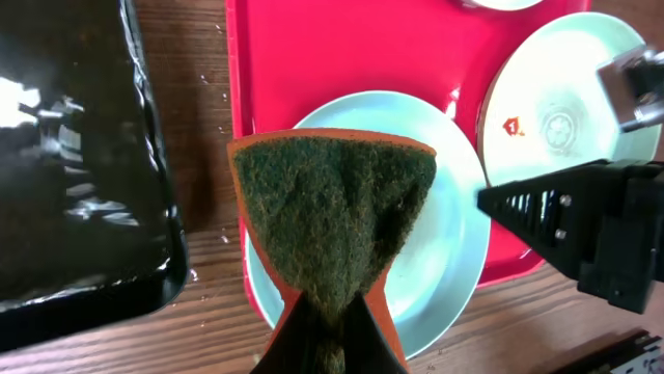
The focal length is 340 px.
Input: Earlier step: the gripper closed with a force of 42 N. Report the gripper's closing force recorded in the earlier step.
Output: 42 N
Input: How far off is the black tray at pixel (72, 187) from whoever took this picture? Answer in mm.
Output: roughly 179 millimeters
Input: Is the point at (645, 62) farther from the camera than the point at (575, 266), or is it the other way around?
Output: the point at (575, 266)
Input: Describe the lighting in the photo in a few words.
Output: Bright, with glossy reflections
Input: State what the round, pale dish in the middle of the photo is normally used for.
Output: Serving or holding food
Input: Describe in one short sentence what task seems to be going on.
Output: A gripper is handling a dark green and orange cloth or sponge over a plate, perhaps to wipe it.
